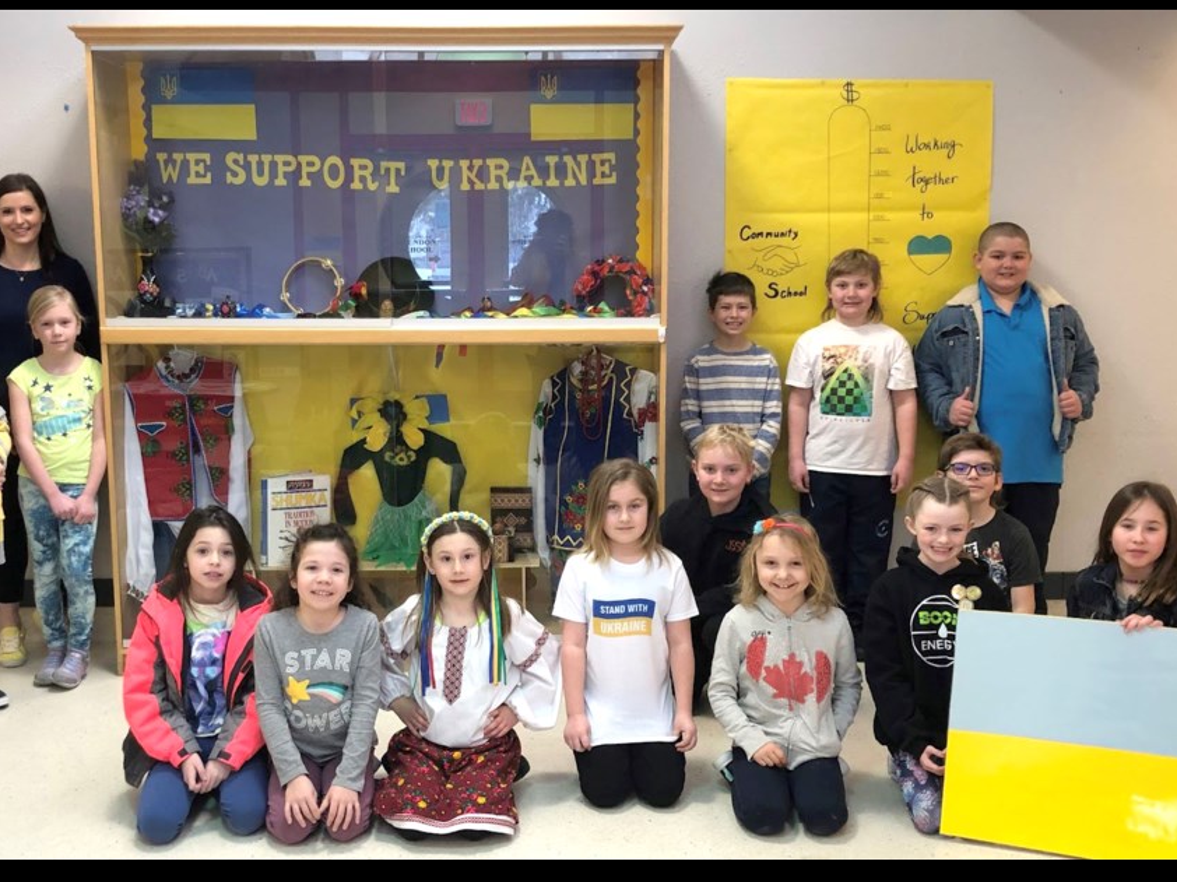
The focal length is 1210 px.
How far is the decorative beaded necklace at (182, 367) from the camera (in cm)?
429.3
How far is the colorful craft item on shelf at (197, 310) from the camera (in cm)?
424.6
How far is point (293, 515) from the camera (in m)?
4.453
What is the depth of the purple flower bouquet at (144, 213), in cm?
426.2
